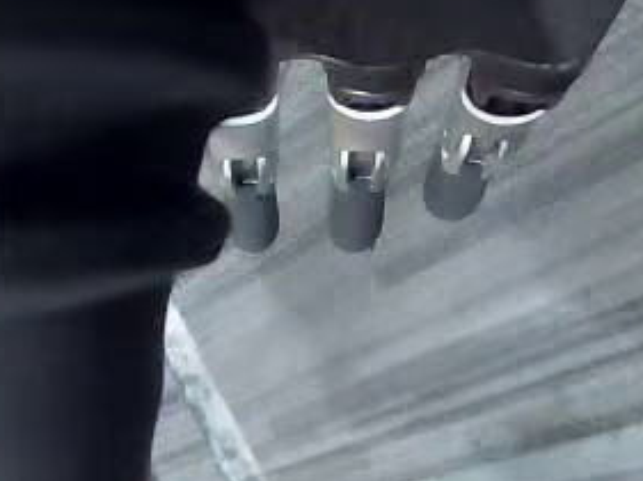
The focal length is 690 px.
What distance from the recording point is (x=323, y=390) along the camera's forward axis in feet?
2.405

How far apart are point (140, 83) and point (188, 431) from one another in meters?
0.855

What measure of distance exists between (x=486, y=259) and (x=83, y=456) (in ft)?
1.951

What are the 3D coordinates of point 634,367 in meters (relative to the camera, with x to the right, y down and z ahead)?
(0.260, 0.107, 0.582)

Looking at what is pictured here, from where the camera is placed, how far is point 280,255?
0.735 m

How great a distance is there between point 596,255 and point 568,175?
2.72 inches

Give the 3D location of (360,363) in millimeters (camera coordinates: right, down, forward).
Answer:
(40, 126, 705)

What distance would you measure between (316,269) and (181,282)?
0.191m

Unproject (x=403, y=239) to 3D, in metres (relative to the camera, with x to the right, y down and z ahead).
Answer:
(0.076, 0.001, 0.664)

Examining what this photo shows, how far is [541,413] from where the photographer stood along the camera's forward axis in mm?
620

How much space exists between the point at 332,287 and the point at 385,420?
5.80 inches

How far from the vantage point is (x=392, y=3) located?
0.314ft

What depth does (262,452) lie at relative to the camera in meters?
0.798

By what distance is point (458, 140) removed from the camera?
0.193 meters

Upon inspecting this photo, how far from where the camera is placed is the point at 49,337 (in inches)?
2.21

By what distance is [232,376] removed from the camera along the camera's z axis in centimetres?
79.9

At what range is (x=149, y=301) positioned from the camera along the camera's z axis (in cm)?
6.5

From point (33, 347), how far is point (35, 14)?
25mm
